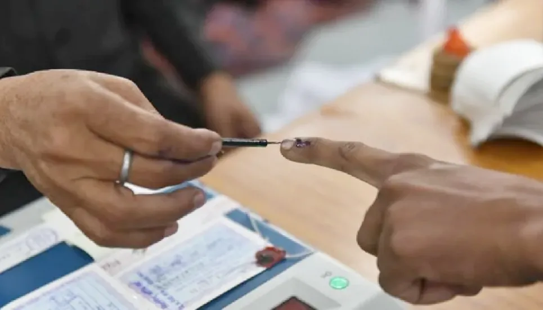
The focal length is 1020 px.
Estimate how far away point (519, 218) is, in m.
0.544
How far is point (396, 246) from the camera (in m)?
0.552
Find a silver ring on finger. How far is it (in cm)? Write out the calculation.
Location: (125, 167)
Edges: (121, 184), (129, 150)
Size in the image = √((129 - 121)² + (184 - 150)²) = 35 px
Physical size ≈ 2.0 cm
Depth = focal length · physical size / size in the image = 1020 · 2.0 / 35 = 58.3 cm
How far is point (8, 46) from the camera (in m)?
0.847
